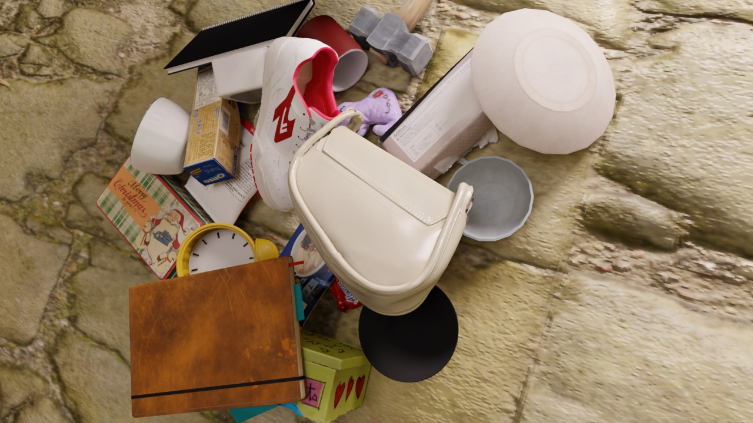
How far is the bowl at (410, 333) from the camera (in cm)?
66.5
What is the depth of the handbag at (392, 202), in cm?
64.6
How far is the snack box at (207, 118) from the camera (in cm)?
80.4
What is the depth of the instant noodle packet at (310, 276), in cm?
71.0
